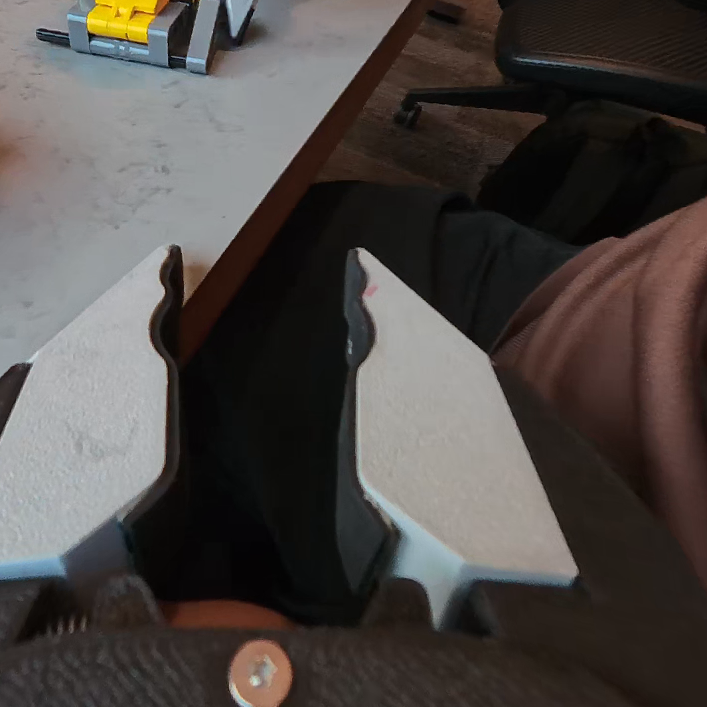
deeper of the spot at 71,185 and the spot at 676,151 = spot at 676,151
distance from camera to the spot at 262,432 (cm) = 21.8
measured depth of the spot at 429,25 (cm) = 160.1
